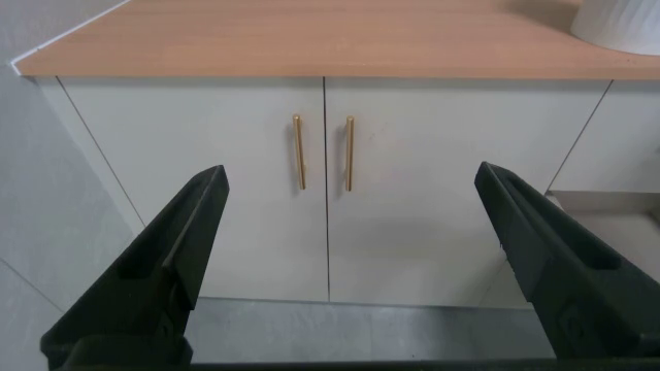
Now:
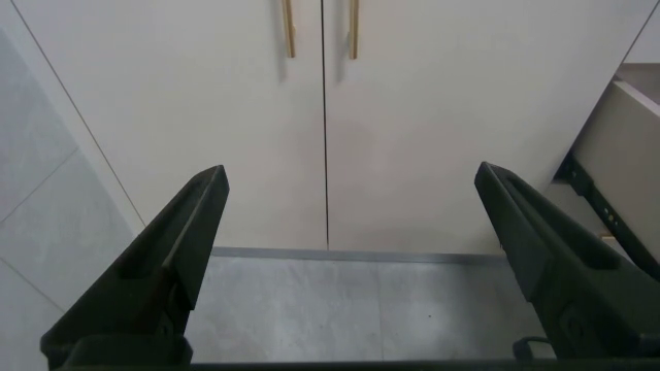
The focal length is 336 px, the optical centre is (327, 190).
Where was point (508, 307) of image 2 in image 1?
[479, 349]
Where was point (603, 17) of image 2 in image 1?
[532, 164]
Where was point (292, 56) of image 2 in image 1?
[303, 187]
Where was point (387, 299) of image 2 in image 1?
[378, 341]
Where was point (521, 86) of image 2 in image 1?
[477, 201]
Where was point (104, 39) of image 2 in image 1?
[161, 170]
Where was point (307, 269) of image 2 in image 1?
[311, 313]
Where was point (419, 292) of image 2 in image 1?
[405, 334]
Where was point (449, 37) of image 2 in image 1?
[420, 173]
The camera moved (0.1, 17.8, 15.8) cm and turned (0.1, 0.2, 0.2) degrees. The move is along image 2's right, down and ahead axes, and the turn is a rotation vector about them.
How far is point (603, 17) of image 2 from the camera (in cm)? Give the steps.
Match in image 1: (532, 164)
Lens distortion: too large to triangulate
Depth by eye ≈ 42.2 cm
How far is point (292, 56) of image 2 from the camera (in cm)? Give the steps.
Match in image 1: (303, 187)
Lens distortion: small
Without the rotation = (303, 187) rotated by (-0.1, -0.2, -0.2) degrees = (302, 188)
Disparity in y = 188 - 56 = 132 px
Pixels from centre = 188 - 190 = -2 px
Depth = (focal length * move down - pixels from centre * move ahead) / disparity = (336 * 17.8 - (-2) * 15.8) / 132 = (5980.8 - (-31.6)) / 132 = 6012.4 / 132 = 45.5 cm
